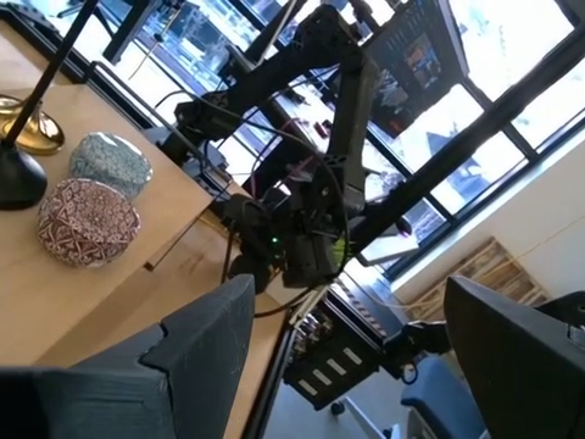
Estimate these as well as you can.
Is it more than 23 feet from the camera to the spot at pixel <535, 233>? No.
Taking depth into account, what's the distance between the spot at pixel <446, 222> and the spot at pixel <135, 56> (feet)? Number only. 9
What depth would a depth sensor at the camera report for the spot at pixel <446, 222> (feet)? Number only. 12
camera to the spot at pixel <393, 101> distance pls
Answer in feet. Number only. 4
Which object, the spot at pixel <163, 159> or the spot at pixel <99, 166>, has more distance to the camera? spot at pixel <163, 159>
